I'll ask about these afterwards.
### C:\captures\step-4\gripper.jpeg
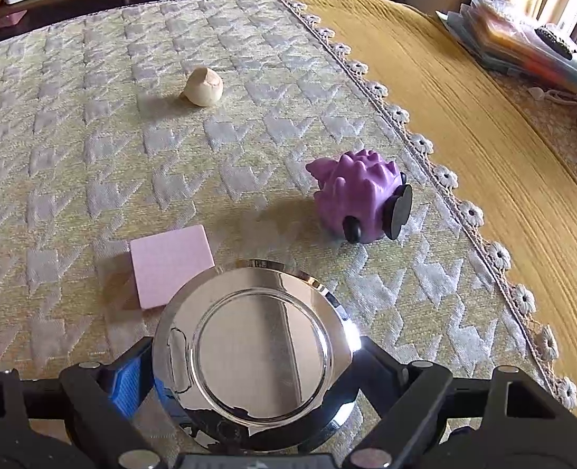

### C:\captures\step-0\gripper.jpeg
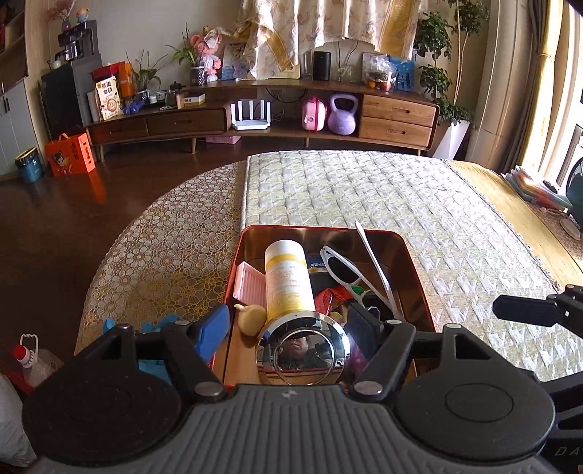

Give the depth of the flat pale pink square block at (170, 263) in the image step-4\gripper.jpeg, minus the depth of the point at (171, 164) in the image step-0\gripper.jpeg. -145.1 centimetres.
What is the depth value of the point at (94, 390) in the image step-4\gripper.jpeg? ~8.0 centimetres.
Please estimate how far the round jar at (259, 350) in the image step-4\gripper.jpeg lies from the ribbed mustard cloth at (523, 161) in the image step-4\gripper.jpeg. ~31.4 centimetres.
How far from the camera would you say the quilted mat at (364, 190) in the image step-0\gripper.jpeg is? ~49.3 centimetres.
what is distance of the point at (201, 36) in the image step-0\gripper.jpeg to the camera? ~141.1 centimetres.
